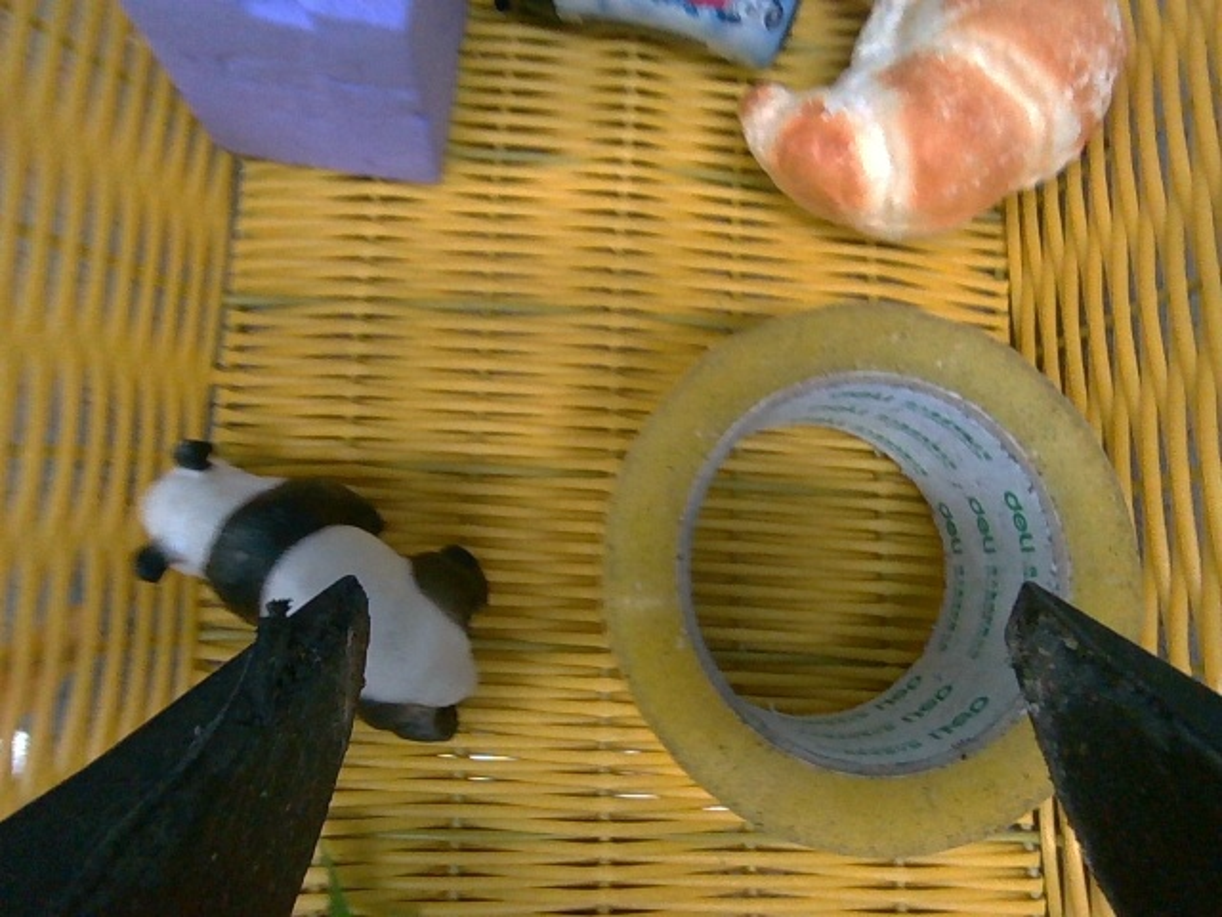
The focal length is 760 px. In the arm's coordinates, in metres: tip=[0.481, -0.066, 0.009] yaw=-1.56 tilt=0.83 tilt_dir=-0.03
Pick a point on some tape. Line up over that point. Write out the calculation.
Tape: pixel (927, 768)
Spot straight below the gripper: (648, 638)
Error right in the image: about 0.055 m
Error up in the image: about -0.024 m
Image right, in the arm's axes = (cos(yaw), sin(yaw)) = (cos(-1.56), sin(-1.56)) = (0.011, -1.000)
Image up, in the arm's axes = (-sin(yaw), cos(yaw)) = (1.000, 0.011)
Move = error right * image right + error up * image up = 0.055 * (0.011, -1.000) + (-0.024) * (1.000, 0.011) = (-0.023, -0.055) m
Target = tip + move = (0.481, -0.066) + (-0.023, -0.055) = (0.458, -0.121) m
Distance to move = sqrt((-0.023)^2 + (-0.055)^2) = 0.060 m
Lined up before the move (within 0.02 m)? 0.060 >= 0.02, so no
